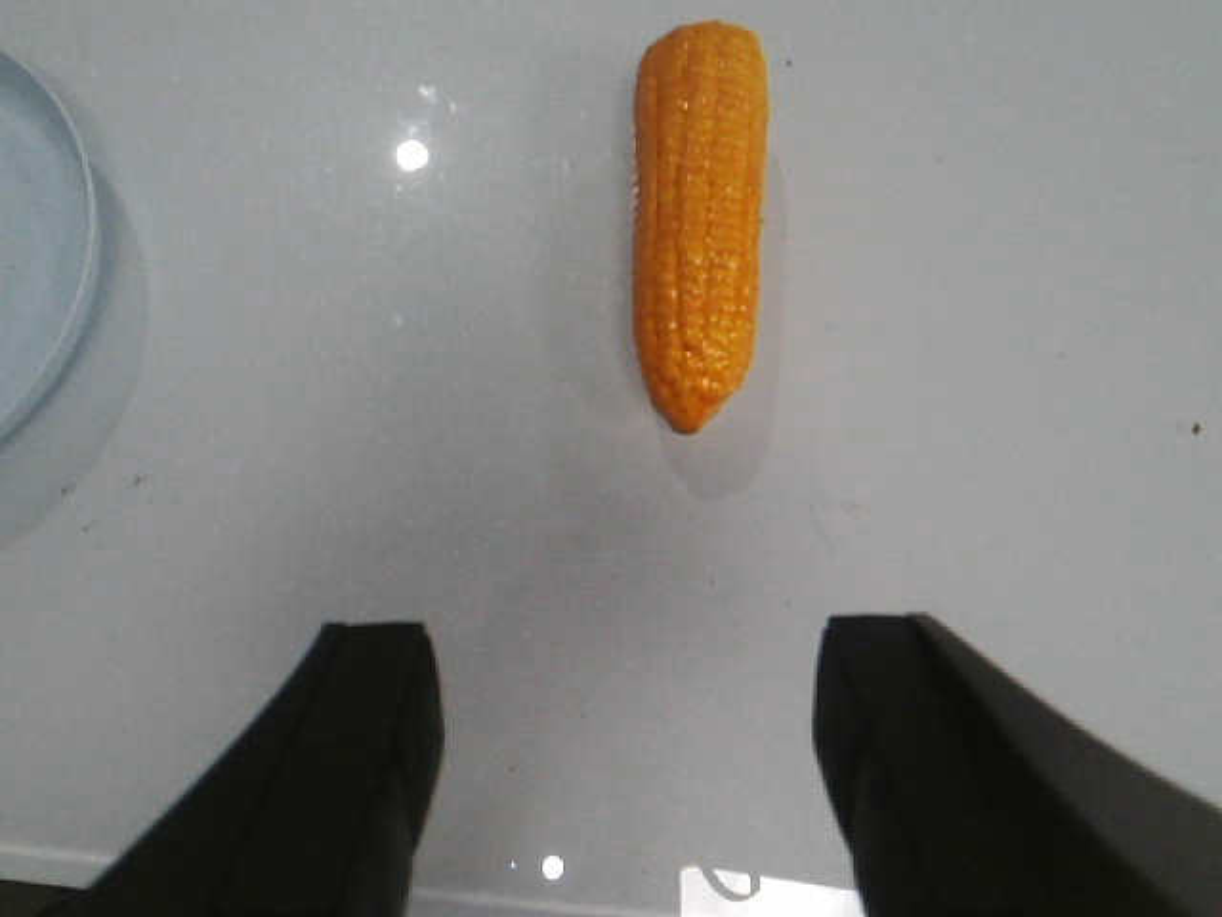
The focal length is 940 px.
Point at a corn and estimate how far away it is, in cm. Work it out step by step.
Pixel: (701, 81)
Edges: (636, 226), (758, 228)
Span in the image = √((758 - 636)² + (228 - 226)²) = 122 px
Real span ≈ 3.7 cm
Distance from the camera = focal length · real span / span in the image = 940 · 3.7 / 122 = 28.5 cm
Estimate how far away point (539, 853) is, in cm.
27.7
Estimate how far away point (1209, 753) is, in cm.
28.3
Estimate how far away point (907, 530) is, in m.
0.300
